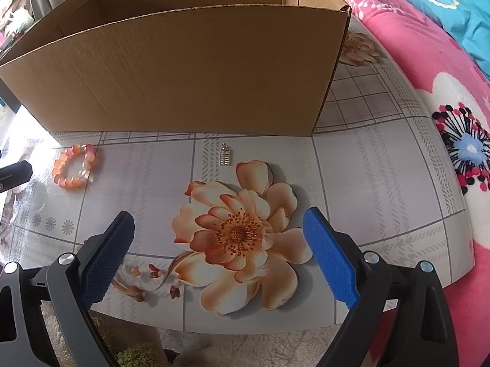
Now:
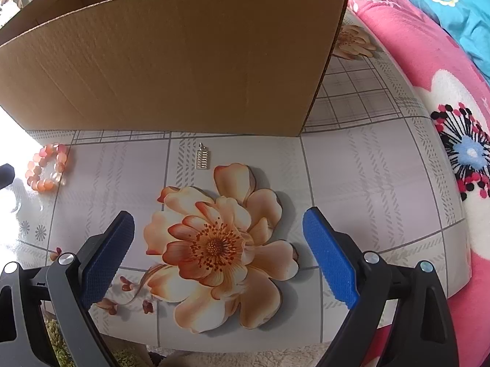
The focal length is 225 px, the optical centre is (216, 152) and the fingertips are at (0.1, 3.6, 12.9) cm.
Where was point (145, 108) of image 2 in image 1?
[174, 110]
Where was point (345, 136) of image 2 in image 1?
[352, 135]
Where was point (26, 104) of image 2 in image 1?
[54, 106]
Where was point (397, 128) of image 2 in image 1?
[400, 127]
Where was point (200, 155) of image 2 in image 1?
[223, 153]
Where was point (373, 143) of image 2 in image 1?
[378, 141]
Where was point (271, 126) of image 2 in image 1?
[286, 127]
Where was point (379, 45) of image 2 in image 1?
[383, 50]
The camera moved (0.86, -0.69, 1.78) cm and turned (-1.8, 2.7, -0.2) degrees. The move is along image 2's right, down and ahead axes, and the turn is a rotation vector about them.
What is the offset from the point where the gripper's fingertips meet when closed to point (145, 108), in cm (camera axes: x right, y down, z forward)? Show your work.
In image 1: (174, 110)
Lens distortion: too large to triangulate
Estimated depth ≈ 14.6 cm
Right of the camera ≈ -4.9 cm
Down from the camera ≈ -3.0 cm
Offset = (right, down, depth) - fingertips = (-4.9, -3.0, 14.6) - (0.1, 3.6, 12.9) = (-5.0, -6.6, 1.7) cm
Between the fingers? no
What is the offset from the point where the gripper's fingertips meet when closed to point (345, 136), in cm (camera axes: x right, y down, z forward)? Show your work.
In image 1: (352, 135)
Lens distortion: too large to triangulate
Estimated depth ≈ 15.2 cm
Right of the camera ≈ 9.8 cm
Down from the camera ≈ -1.2 cm
Offset = (right, down, depth) - fingertips = (9.8, -1.2, 15.2) - (0.1, 3.6, 12.9) = (9.7, -4.8, 2.3) cm
Between the fingers? no
